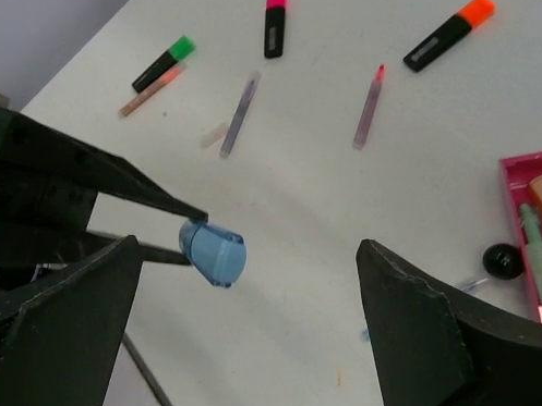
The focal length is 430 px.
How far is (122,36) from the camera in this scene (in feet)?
2.208

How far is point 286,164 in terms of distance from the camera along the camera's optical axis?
482 millimetres

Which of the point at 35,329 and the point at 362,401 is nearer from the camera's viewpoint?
the point at 35,329

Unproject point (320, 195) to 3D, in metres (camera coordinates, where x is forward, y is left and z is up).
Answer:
(0.454, -0.052, 0.008)

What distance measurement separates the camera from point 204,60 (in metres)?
0.589

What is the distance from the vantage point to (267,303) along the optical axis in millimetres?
432

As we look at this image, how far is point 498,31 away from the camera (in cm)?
45.1

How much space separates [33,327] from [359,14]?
0.535 m

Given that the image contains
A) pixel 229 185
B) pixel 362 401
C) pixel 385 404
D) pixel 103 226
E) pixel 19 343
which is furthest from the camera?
pixel 103 226

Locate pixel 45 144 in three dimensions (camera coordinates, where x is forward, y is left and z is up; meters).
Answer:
(0.202, 0.108, 0.028)

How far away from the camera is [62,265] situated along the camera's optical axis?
22.1 cm

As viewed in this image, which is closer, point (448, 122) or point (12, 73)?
point (448, 122)

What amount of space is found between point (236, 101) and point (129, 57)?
22.6cm

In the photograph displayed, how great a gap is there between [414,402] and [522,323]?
0.100 feet

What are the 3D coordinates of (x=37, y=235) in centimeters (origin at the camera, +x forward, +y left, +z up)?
(20.9, 11.5, -1.6)

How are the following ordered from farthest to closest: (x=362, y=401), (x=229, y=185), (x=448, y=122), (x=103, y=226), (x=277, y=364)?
1. (x=103, y=226)
2. (x=229, y=185)
3. (x=448, y=122)
4. (x=277, y=364)
5. (x=362, y=401)

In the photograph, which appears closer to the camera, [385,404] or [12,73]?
[385,404]

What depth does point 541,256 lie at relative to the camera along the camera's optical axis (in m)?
0.342

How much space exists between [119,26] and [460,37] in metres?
0.518

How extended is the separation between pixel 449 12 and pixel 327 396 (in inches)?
16.91

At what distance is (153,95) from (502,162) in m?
0.449

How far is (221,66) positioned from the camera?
57.2 cm

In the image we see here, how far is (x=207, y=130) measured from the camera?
21.28 inches
